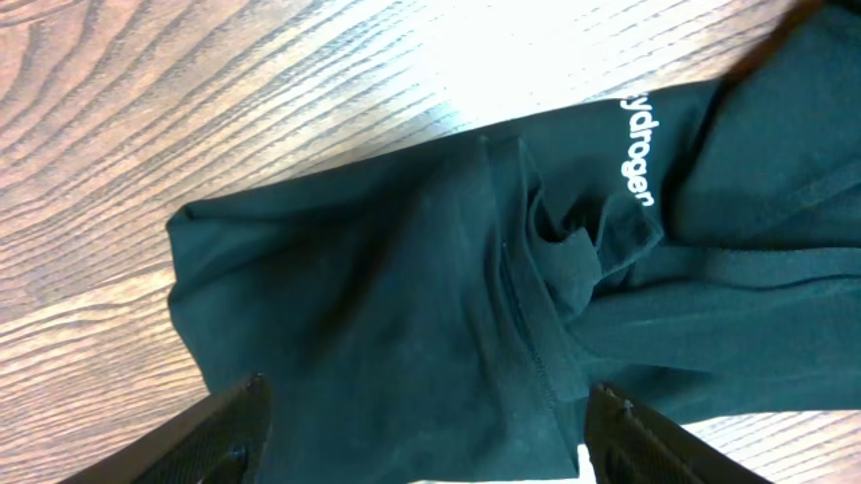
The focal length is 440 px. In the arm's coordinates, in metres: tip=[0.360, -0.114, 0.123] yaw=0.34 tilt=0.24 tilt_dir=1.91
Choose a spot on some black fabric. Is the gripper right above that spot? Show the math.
Black fabric: at (491, 269)
Where the gripper would land: (429, 268)
Gap right in the image ≈ 0.028 m
Gap up in the image ≈ 0.000 m
Image right, in the arm's axes = (cos(yaw), sin(yaw)) = (cos(0.34), sin(0.34)) = (0.943, 0.333)
Image up, in the arm's axes = (-sin(yaw), cos(yaw)) = (-0.333, 0.943)
Move = gap right × image right + gap up × image up = 0.028 × (0.943, 0.333) + 0.000 × (-0.333, 0.943) = (0.026, 0.009) m
Target = tip + move = (0.360, -0.114) + (0.026, 0.009) = (0.386, -0.105) m
Length of the move = √(0.026² + 0.009²) = 0.028 m
Lined up (within 0.02 m)? 0.028 ≥ 0.02, so no
